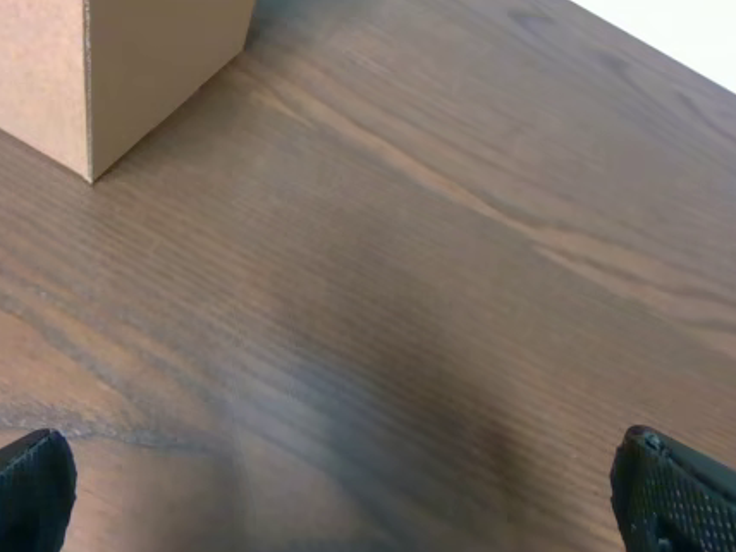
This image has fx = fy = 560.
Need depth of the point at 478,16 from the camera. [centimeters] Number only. 44.8
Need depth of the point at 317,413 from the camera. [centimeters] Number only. 21.9
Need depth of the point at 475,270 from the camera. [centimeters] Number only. 29.3
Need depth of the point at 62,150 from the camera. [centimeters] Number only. 22.6
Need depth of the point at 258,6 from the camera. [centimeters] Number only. 34.9
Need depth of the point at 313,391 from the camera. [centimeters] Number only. 22.3
